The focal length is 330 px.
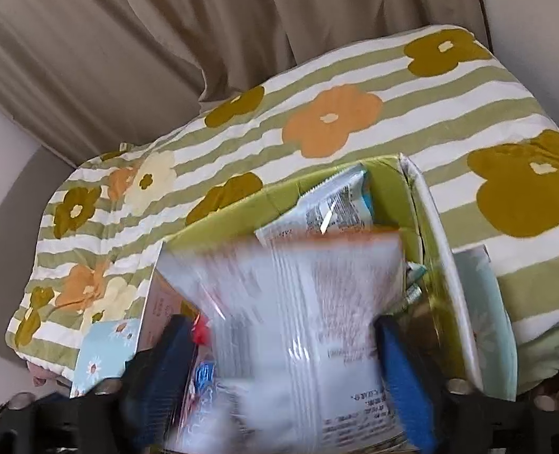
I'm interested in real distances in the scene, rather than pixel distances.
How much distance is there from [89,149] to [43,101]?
0.399 m

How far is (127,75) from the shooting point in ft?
4.086

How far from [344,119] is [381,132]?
5.05 inches

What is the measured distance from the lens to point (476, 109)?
1.854 feet

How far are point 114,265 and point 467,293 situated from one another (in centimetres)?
102.8

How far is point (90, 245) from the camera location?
109.8 centimetres

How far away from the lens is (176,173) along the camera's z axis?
3.550ft

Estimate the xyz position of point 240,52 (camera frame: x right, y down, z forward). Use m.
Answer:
(-0.150, -0.682, 1.128)

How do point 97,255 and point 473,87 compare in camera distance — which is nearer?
point 473,87

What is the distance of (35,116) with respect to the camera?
52.09 inches

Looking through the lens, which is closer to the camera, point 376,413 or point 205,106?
point 376,413

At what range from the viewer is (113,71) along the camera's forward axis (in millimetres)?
1219

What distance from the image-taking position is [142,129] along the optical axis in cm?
152.0

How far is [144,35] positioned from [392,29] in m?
1.002

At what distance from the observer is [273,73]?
1.268m

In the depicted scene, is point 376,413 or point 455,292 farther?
point 455,292

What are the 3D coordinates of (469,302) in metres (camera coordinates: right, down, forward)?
(0.175, 0.068, 0.255)

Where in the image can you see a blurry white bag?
[296,332]
